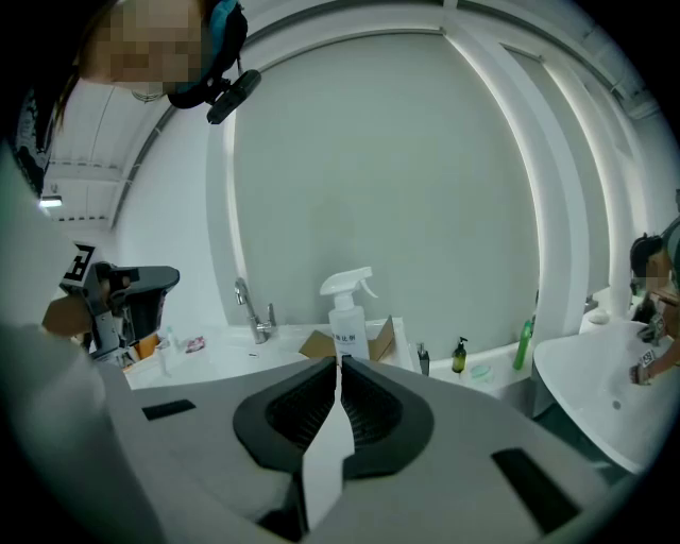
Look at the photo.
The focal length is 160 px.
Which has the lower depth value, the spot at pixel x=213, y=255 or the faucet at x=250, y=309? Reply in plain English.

The closer one is the faucet at x=250, y=309.

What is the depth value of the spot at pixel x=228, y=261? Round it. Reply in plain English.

Looks like 74 cm.

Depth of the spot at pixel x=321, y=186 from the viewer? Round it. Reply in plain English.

It's about 67 cm away.

